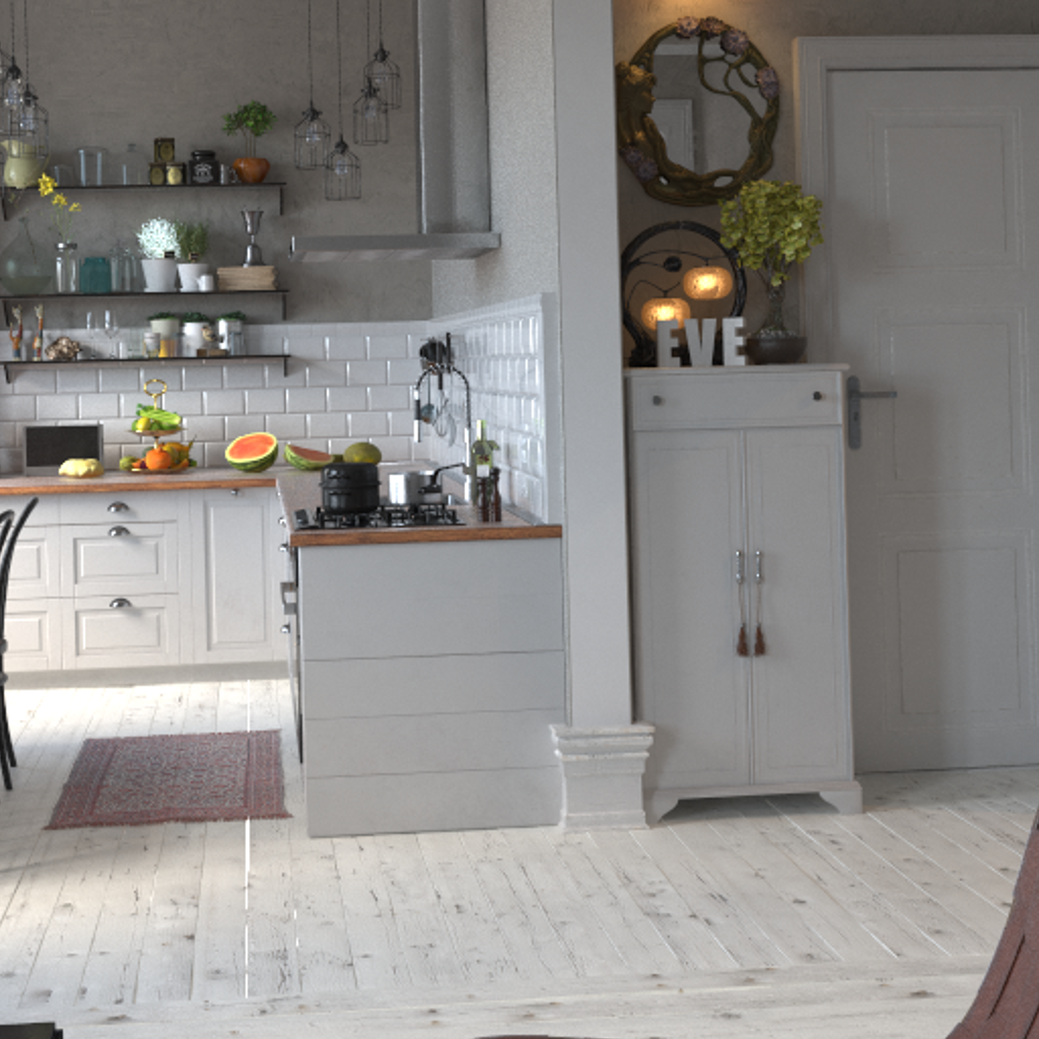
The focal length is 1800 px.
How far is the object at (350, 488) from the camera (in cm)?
530.3
